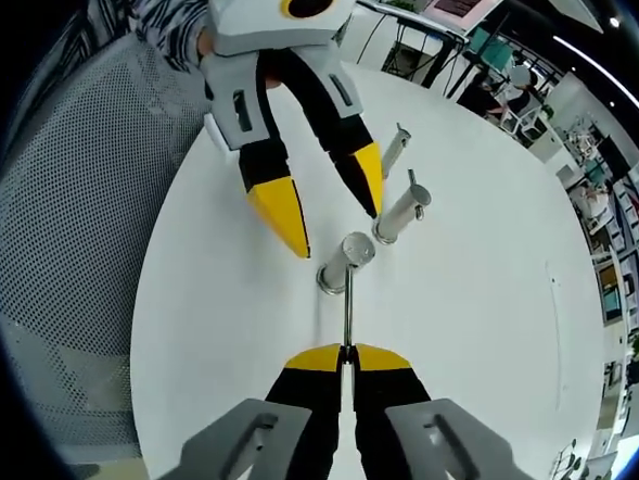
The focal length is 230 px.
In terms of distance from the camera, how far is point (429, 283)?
19.6cm

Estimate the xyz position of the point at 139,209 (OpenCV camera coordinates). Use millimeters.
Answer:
(-183, -32, 178)

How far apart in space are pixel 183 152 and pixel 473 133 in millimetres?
541

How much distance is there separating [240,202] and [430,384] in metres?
0.233

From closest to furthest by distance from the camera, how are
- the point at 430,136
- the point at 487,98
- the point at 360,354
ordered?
the point at 360,354 < the point at 430,136 < the point at 487,98

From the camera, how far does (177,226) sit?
0.174m

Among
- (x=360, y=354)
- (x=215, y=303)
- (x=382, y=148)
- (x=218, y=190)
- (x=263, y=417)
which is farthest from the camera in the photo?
(x=382, y=148)

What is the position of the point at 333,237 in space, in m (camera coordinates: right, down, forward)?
(0.012, -0.002, 0.199)

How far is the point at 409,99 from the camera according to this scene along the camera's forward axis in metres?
0.367

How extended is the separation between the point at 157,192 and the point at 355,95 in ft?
0.716

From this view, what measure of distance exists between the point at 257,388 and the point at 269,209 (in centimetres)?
12.3

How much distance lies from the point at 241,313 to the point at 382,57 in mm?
1970

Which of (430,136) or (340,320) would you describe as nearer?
(340,320)

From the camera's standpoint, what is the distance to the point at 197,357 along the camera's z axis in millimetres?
134

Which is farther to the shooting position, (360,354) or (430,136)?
(430,136)

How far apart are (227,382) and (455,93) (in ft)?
7.526

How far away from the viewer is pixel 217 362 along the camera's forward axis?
0.136m

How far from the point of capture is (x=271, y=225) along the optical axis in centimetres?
11.9

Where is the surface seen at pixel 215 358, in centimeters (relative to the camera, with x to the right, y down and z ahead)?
(-7.6, 8.4, 13.7)

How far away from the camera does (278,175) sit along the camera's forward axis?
11.2 cm

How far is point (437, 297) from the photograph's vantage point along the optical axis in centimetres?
19.2

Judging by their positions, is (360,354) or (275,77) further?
(275,77)

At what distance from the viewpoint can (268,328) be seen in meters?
0.155
